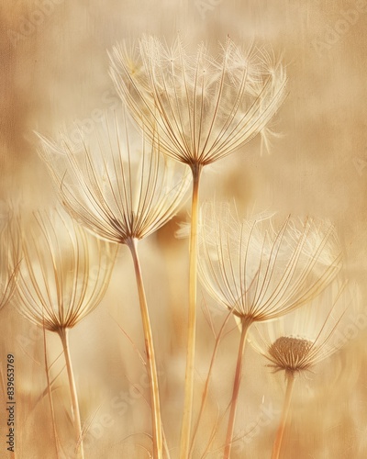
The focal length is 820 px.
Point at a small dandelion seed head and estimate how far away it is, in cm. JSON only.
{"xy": [290, 353], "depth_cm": 23.6}
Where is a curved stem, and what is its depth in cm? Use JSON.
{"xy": [207, 382], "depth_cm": 23.7}
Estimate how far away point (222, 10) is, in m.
0.239
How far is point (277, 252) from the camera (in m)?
0.236
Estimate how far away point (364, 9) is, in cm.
24.1
